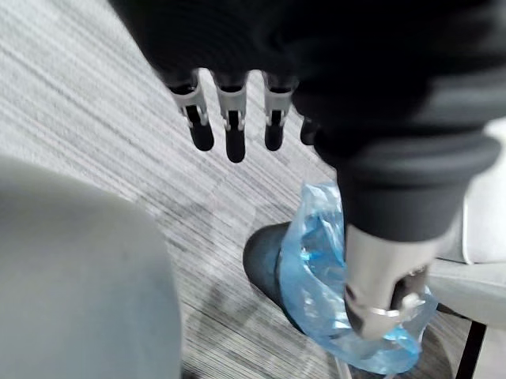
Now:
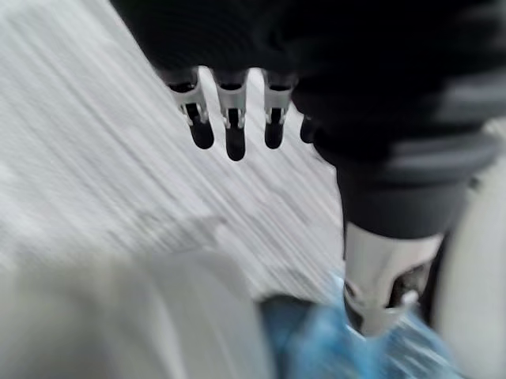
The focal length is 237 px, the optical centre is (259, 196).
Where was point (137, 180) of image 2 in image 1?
[111, 143]
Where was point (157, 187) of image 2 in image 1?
[133, 147]
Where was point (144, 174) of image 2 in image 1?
[116, 137]
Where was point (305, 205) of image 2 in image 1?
hidden
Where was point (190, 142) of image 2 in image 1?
[152, 98]
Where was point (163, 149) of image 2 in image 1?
[127, 109]
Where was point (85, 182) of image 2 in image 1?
[61, 154]
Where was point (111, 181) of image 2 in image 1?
[86, 149]
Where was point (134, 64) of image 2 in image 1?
[72, 23]
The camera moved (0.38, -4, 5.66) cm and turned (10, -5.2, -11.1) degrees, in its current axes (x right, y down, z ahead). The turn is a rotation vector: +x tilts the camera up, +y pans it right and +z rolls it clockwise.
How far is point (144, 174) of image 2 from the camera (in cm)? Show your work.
Match in image 1: (116, 137)
Lens distortion: small
Without the rotation = (116, 137) rotated by (-10, 5.2, 11.1) degrees = (157, 159)
Shift in y = 159 - 174 = -15 px
Pixels from centre = 159 - 196 = -37 px
Depth = (focal length * move down - pixels from centre * move ahead) / shift = (237 * (-4) - (-37) * 5.66) / (-15) = (-948 - (-209.42)) / (-15) = -738.58 / (-15) = 49.2 cm
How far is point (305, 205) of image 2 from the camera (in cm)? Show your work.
Match in image 1: hidden, so can't triangulate
Depth by eye: about 63.3 cm
